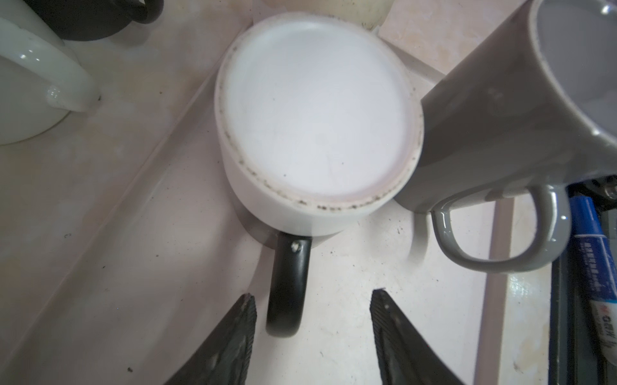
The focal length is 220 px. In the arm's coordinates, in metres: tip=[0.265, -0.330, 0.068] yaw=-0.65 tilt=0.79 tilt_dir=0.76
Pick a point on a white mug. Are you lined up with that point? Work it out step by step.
White mug: at (316, 119)
Where the gripper would land if lowered straight down: (296, 289)
Gap right in the picture ≈ -0.006 m (measured parallel to the ground, though from here the point appears right of the landing spot)
Gap up in the picture ≈ 0.058 m
Picture right, in the arm's axes = (cos(yaw), sin(yaw)) = (cos(-0.65), sin(-0.65)) = (0.796, -0.605)
Picture up, in the arm's axes = (-sin(yaw), cos(yaw)) = (0.605, 0.796)
Move = gap right × picture right + gap up × picture up = -0.006 × (0.796, -0.605) + 0.058 × (0.605, 0.796) = (0.030, 0.050) m
Target = tip + move = (0.265, -0.330) + (0.030, 0.050) = (0.295, -0.280) m
Length of the move = √(0.030² + 0.050²) = 0.058 m
Lined up (within 0.02 m)? 0.058 ≥ 0.02, so no
